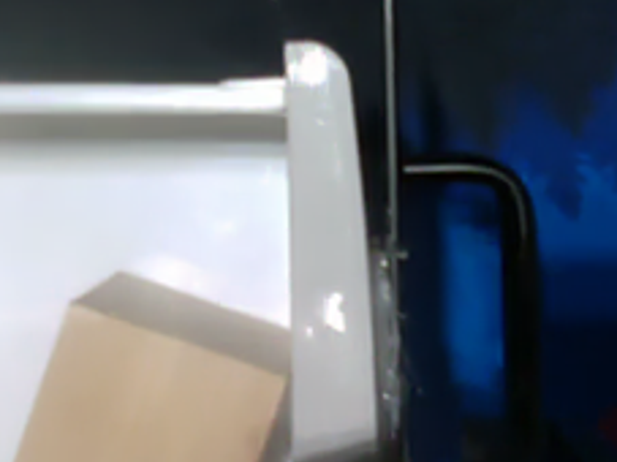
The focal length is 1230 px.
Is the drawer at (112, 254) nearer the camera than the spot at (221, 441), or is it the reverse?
The spot at (221, 441) is closer.

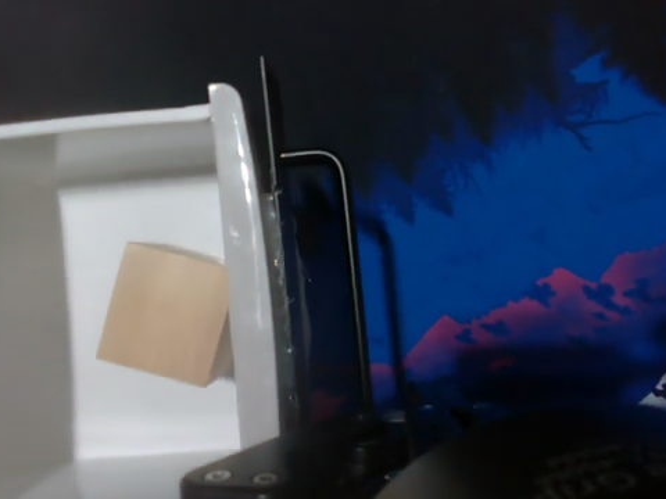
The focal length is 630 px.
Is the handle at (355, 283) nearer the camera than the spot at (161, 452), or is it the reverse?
The handle at (355, 283) is closer.

